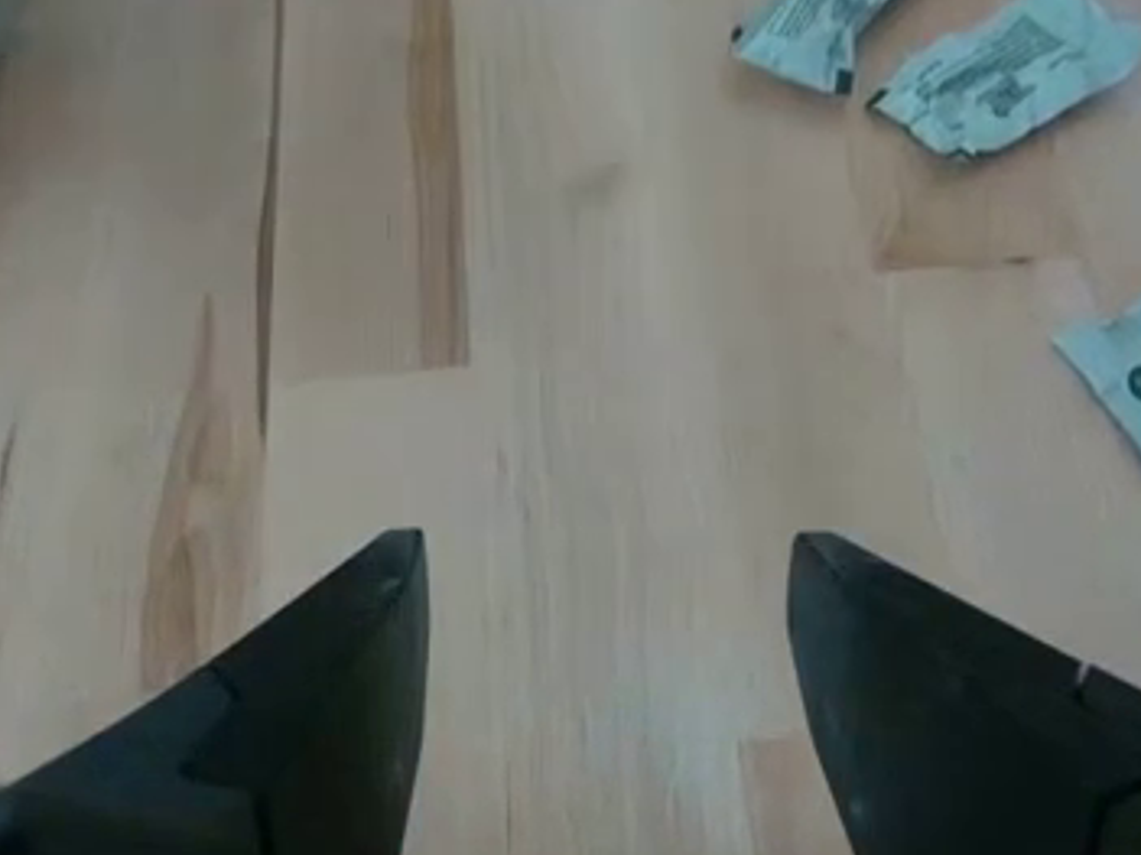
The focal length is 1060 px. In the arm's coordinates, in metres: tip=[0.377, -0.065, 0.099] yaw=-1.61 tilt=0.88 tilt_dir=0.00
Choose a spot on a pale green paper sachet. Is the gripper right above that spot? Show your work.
Pale green paper sachet: at (1002, 76)
Where the gripper would land: (603, 756)
Gap right in the image ≈ 0.096 m
Gap up in the image ≈ 0.144 m
Image right, in the arm's axes = (cos(yaw), sin(yaw)) = (cos(-1.61), sin(-1.61)) = (-0.039, -0.999)
Image up, in the arm's axes = (-sin(yaw), cos(yaw)) = (0.999, -0.039)
Move = gap right × image right + gap up × image up = 0.096 × (-0.039, -0.999) + 0.144 × (0.999, -0.039) = (0.140, -0.102) m
Target = tip + move = (0.377, -0.065) + (0.140, -0.102) = (0.517, -0.167) m
Length of the move = √(0.140² + (-0.102)²) = 0.173 m
Lined up (within 0.02 m)? 0.173 ≥ 0.02, so no
